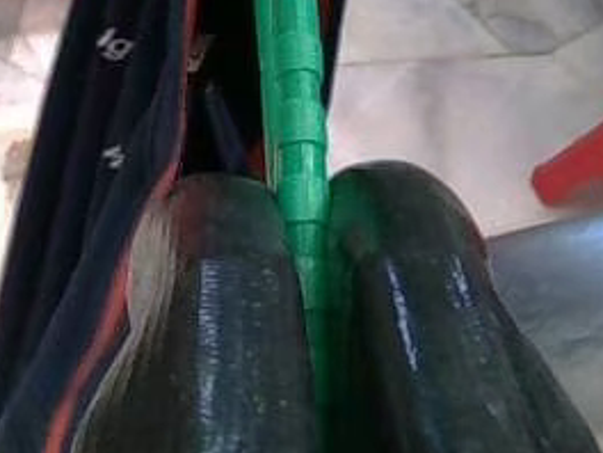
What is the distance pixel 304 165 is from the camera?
99mm

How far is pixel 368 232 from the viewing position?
0.08 m

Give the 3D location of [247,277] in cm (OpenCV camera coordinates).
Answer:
(-0.4, 0.4, 7.4)

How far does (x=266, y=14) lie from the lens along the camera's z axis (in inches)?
4.32

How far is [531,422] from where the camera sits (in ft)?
0.21

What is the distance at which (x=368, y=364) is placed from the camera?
2.73 inches

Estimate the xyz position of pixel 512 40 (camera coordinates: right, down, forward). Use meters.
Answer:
(0.320, -0.284, 1.414)

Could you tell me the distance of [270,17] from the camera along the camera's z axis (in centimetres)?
11.0

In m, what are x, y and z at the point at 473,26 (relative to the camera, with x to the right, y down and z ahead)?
(0.260, -0.304, 1.404)

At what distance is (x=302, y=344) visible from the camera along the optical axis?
72 millimetres

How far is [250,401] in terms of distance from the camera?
6.3cm

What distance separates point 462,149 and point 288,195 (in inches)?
46.20

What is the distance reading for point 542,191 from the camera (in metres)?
1.25
